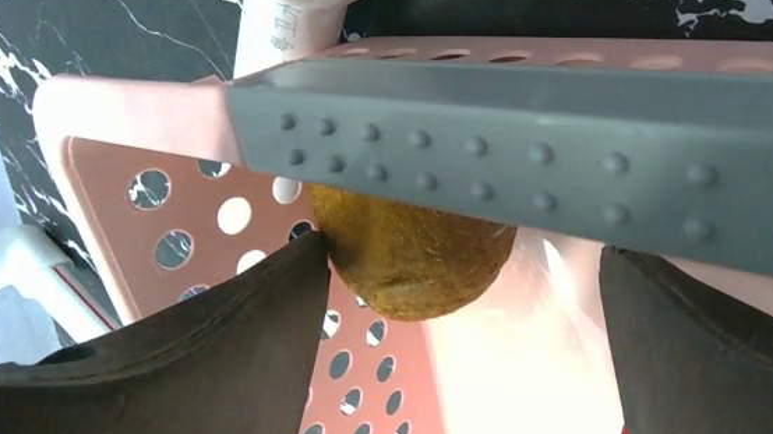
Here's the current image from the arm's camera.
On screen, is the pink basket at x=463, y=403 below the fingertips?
yep
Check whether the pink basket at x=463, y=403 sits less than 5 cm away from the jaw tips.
nope
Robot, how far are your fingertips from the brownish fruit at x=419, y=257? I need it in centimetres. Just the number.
2.7
